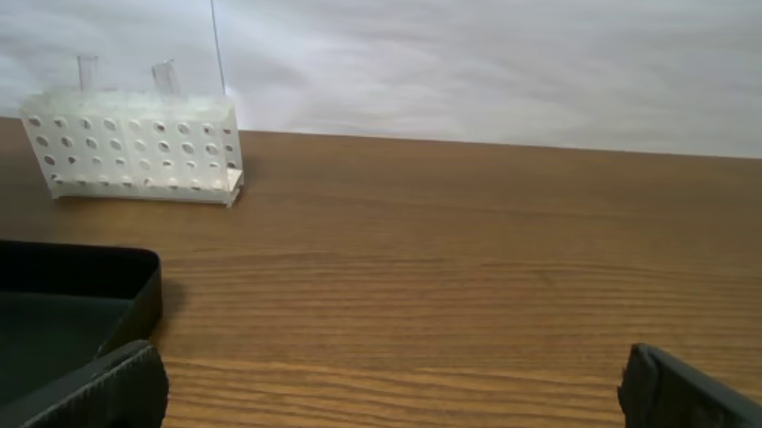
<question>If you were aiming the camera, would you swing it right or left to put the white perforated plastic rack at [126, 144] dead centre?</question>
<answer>Left</answer>
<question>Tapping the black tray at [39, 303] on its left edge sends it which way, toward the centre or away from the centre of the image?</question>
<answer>Toward the centre</answer>
